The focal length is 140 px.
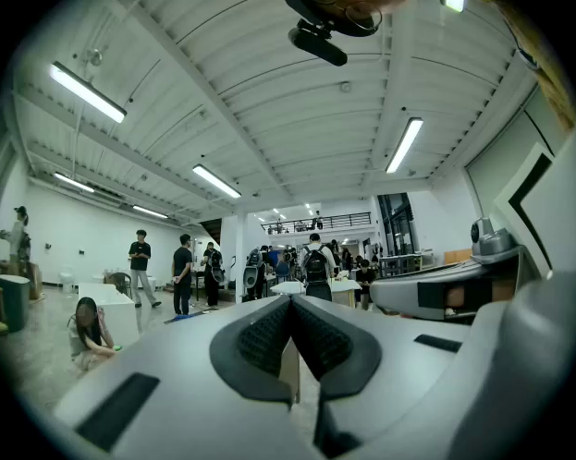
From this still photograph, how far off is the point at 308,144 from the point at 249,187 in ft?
5.976

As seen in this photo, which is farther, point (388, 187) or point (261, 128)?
point (388, 187)

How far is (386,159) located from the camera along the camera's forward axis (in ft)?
7.450

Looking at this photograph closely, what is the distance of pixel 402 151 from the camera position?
1565 mm

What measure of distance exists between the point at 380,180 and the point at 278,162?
104.15 inches

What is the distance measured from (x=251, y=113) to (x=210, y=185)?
7.128 ft

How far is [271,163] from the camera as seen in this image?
2515 millimetres

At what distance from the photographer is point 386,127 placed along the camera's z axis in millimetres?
1554

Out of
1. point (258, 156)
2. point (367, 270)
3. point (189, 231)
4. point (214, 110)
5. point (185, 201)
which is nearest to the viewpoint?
point (214, 110)

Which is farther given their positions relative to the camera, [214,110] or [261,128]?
[261,128]

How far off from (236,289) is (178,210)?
3.153 metres

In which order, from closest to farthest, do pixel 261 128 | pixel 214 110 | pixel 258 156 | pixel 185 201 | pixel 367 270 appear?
1. pixel 214 110
2. pixel 261 128
3. pixel 258 156
4. pixel 367 270
5. pixel 185 201

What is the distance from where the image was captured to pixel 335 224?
596.5 centimetres

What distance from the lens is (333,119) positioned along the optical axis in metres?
1.565

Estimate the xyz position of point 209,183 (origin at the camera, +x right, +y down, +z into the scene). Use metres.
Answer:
(-1.868, -1.105, 2.956)

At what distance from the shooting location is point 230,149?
2.030m

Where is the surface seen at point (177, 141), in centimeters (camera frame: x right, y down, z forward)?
(-178.5, -141.0, 164.6)

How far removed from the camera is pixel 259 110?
1.418 m

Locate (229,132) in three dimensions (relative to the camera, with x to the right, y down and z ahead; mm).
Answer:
(-770, -1285, 1528)

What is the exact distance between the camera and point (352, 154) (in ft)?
7.403

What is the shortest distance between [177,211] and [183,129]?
10.782ft

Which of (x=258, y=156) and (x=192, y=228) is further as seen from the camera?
(x=192, y=228)

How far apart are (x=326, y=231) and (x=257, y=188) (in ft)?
12.242
